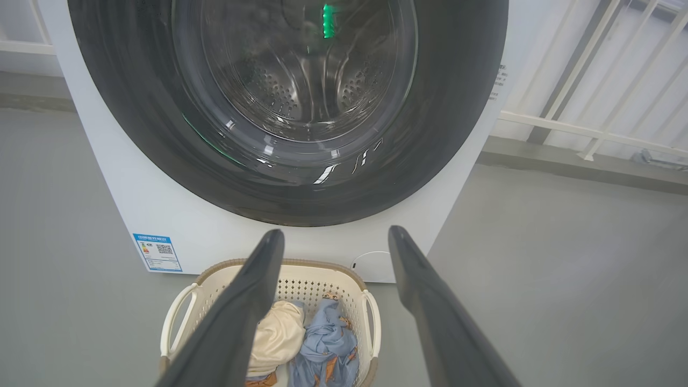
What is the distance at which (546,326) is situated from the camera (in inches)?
22.73

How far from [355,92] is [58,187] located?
2.760 ft

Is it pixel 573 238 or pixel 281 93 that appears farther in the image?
pixel 573 238

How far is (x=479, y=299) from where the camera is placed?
2.009ft

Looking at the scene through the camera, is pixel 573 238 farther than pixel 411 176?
Yes

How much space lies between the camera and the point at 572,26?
1002mm

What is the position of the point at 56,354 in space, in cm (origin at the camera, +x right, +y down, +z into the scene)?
(-45.0, 25.8, 38.7)

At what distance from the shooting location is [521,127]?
1.324m

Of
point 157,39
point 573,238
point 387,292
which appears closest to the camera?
point 157,39

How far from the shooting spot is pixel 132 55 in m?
0.281

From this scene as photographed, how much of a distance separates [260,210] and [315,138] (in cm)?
13.7

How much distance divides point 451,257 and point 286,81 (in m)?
0.599

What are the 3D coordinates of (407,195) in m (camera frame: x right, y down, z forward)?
(0.095, 0.010, 0.393)

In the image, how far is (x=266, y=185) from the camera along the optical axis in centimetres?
38.4

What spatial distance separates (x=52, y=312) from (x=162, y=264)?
18.7cm

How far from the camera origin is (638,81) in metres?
1.103

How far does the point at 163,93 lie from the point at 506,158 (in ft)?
4.356

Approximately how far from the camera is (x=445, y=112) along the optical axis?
12.94 inches

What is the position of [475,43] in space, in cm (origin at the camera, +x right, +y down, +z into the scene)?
(14.4, -15.9, 28.4)

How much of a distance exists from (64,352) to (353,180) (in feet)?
1.735

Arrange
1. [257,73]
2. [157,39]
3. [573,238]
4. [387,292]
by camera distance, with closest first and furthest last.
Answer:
[157,39] → [257,73] → [387,292] → [573,238]

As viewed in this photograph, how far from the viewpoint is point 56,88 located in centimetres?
95.5
